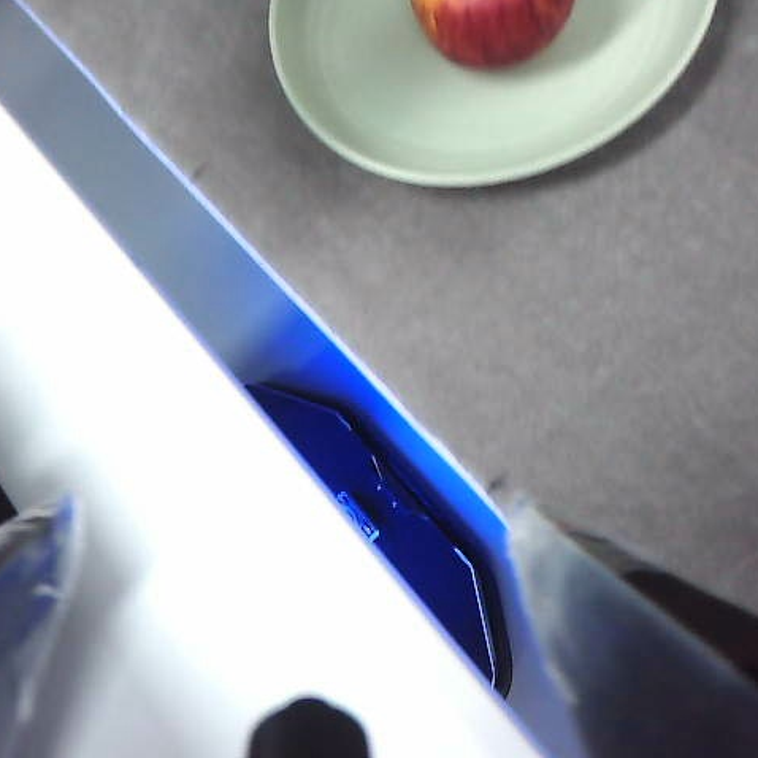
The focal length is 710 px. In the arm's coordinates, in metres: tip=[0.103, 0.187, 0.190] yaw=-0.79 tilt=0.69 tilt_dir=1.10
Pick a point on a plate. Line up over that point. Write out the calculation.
Plate: at (413, 108)
Spot straight below the gripper: (457, 568)
Gap right in the picture ≈ 0.013 m (as if seen from straight overhead; perspective puts the point's pixel left of the landing spot)
Gap up in the picture ≈ 0.209 m
Picture right, in the arm's axes = (cos(yaw), sin(yaw)) = (cos(-0.79), sin(-0.79)) = (0.704, -0.710)
Picture up, in the arm's axes = (-sin(yaw), cos(yaw)) = (0.710, 0.704)
Move = gap right × picture right + gap up × picture up = 0.013 × (0.704, -0.710) + 0.209 × (0.710, 0.704) = (0.158, 0.138) m
Goal = tip + move = (0.103, 0.187) + (0.158, 0.138) = (0.261, 0.325) m
Length of the move = √(0.158² + 0.138²) = 0.210 m
Lined up before moving (within 0.02 m)? 0.210 ≥ 0.02, so no
